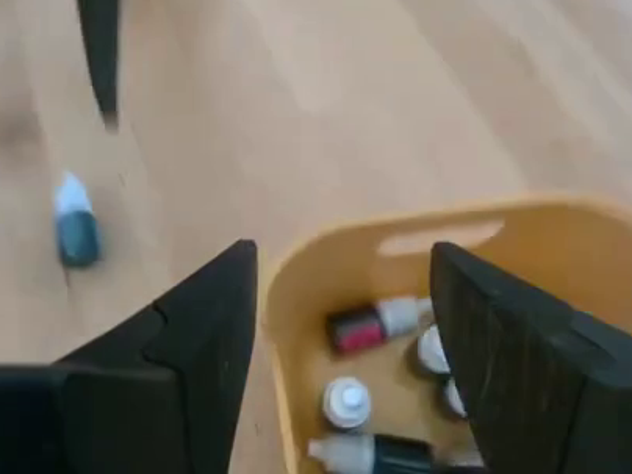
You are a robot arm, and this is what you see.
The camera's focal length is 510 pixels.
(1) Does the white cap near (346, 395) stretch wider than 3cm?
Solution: no
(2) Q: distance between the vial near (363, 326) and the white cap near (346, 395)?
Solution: ~3.9cm
